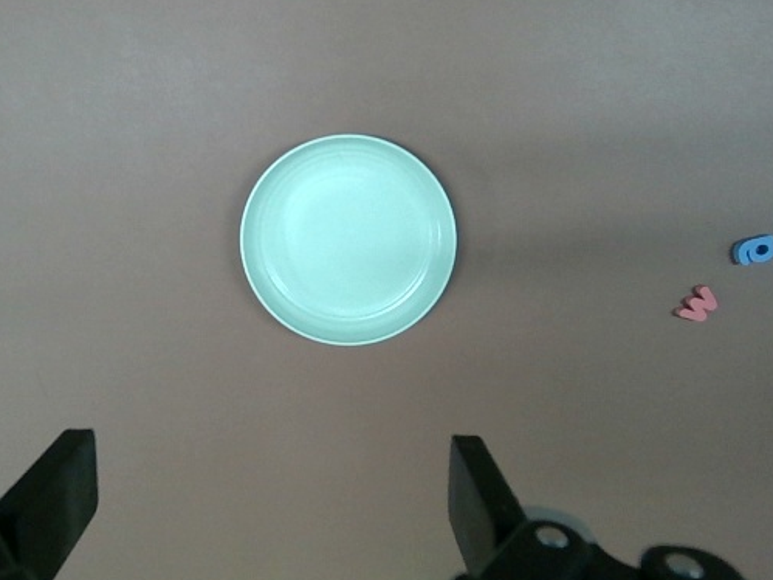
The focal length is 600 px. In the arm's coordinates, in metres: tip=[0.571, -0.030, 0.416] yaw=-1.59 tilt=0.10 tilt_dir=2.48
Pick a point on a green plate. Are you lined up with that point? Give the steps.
Green plate: at (349, 239)
Going straight down, the gripper lands at: (326, 230)
Offset right in the image ≈ 0.022 m
Offset up in the image ≈ -0.010 m
Image right, in the arm's axes = (cos(yaw), sin(yaw)) = (cos(-1.59), sin(-1.59)) = (-0.019, -1.000)
Image up, in the arm's axes = (-sin(yaw), cos(yaw)) = (1.000, -0.019)
Move = offset right * image right + offset up * image up = 0.022 * (-0.019, -1.000) + (-0.010) * (1.000, -0.019) = (-0.010, -0.022) m
New position = tip + move = (0.571, -0.030) + (-0.010, -0.022) = (0.561, -0.052) m
Length of the move = sqrt((-0.010)^2 + (-0.022)^2) = 0.024 m
Lined up (within 0.02 m)? 0.024 >= 0.02, so no
